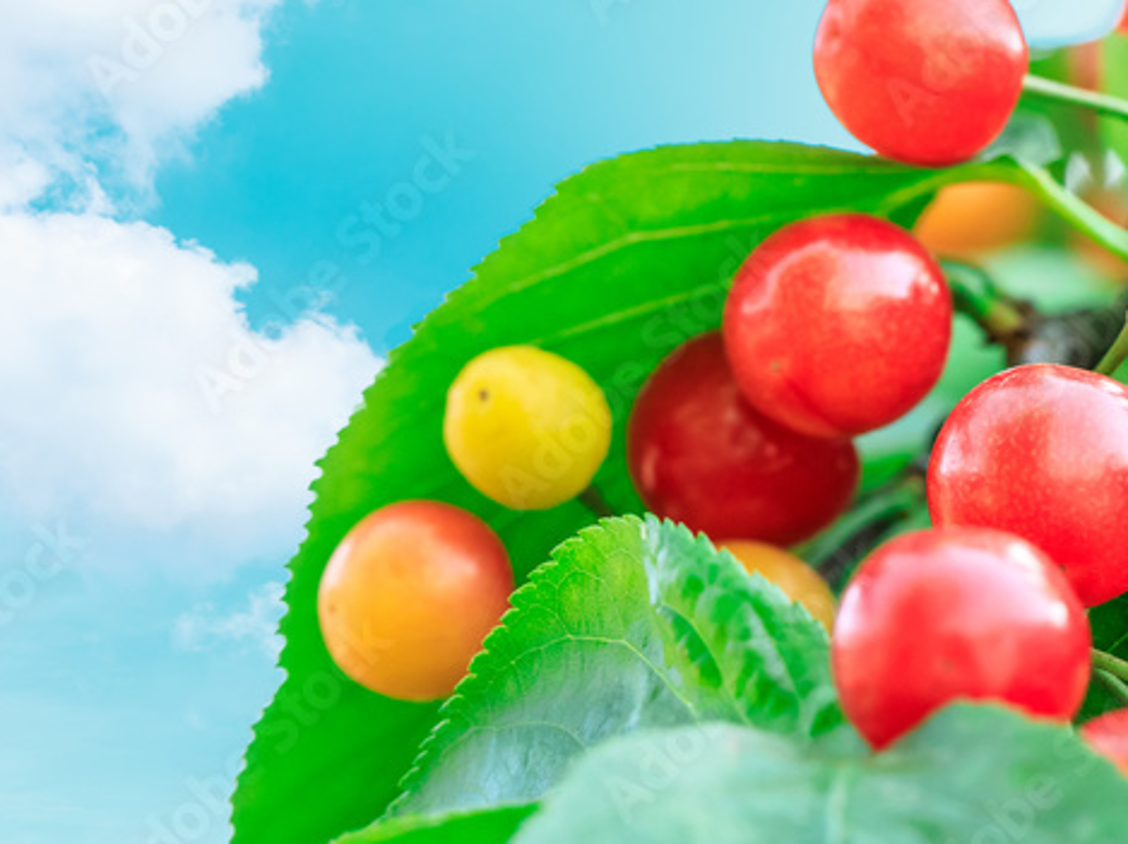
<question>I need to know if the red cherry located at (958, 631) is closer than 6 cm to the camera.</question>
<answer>No.</answer>
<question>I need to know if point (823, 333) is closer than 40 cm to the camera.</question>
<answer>Yes.</answer>
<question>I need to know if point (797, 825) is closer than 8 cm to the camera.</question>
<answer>No.</answer>
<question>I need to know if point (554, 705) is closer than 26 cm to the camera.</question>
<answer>Yes.</answer>
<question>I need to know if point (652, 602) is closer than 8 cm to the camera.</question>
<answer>No.</answer>
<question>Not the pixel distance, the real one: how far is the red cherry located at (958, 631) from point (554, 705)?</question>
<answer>33 mm.</answer>
